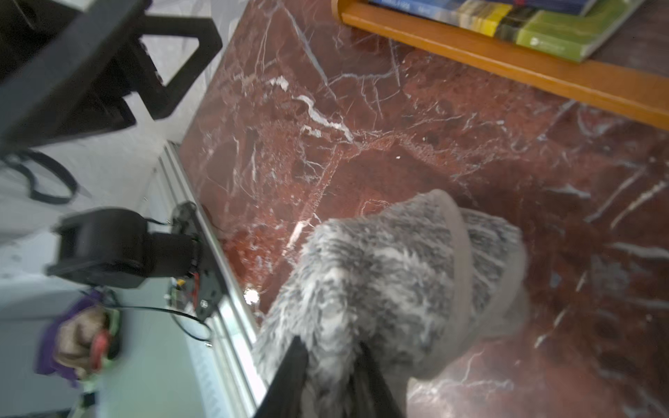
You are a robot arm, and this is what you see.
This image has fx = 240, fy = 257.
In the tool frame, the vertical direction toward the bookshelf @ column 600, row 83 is up.
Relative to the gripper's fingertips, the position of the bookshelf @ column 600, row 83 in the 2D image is higher.
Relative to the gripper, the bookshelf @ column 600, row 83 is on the right.
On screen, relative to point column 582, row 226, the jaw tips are lower.
